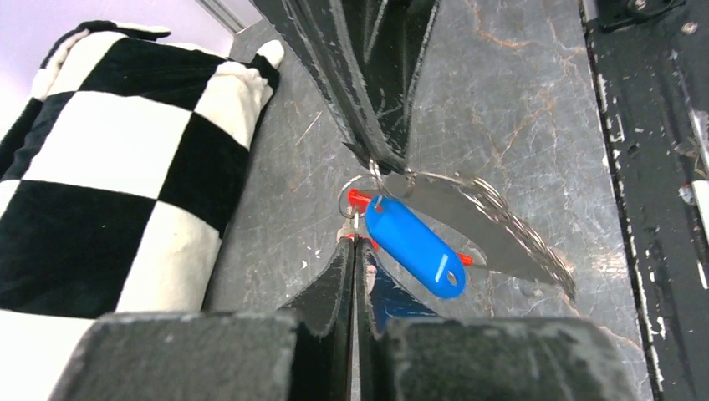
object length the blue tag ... 4.8 centimeters
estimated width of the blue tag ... 1.6 centimeters
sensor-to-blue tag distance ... 13.2 centimeters
